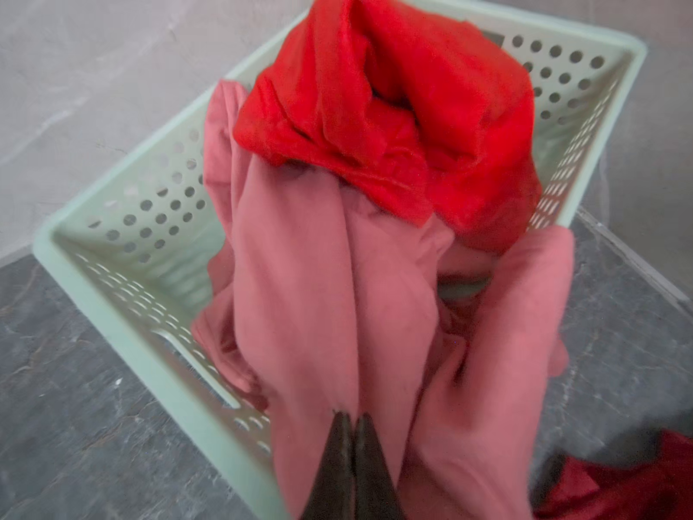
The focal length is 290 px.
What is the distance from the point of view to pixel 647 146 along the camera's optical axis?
221mm

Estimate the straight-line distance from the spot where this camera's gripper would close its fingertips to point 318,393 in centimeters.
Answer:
1.9

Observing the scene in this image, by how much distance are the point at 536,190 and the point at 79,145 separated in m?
0.395

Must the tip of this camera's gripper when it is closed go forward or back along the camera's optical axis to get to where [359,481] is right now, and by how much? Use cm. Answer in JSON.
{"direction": "back", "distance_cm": 2.6}

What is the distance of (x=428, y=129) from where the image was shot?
0.170 metres

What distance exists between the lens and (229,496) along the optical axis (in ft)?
0.600

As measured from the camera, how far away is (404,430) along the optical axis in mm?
103

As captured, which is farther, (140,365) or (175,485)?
(175,485)

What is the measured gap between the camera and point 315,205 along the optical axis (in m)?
0.150

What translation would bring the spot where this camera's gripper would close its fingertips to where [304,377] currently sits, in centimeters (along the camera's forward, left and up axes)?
(2.0, 1.8, 0.8)

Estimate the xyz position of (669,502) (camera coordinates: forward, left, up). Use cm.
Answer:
(13.7, -15.8, -11.1)

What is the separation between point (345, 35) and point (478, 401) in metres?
0.153

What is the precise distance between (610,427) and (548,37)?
0.858 ft

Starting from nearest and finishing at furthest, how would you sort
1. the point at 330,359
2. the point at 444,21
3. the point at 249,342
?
the point at 330,359
the point at 249,342
the point at 444,21

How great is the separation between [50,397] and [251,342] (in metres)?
0.210

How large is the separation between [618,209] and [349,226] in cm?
27.5

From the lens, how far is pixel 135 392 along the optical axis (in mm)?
218

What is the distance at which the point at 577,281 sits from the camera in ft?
0.693

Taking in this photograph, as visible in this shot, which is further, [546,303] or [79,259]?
[79,259]

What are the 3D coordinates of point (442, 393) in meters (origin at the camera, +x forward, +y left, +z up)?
(0.109, -0.037, -0.047)

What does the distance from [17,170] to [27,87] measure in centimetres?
7.6

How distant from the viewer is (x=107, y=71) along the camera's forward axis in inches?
9.78

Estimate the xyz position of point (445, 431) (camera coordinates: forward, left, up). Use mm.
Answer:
(97, -34, -54)

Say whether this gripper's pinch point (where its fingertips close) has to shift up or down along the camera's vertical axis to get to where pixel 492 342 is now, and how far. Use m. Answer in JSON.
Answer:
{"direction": "up", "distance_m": 0.019}

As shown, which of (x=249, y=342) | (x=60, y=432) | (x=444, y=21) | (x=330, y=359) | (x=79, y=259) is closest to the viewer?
(x=330, y=359)

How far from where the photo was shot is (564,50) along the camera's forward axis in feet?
0.719

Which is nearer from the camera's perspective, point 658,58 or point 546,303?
point 546,303
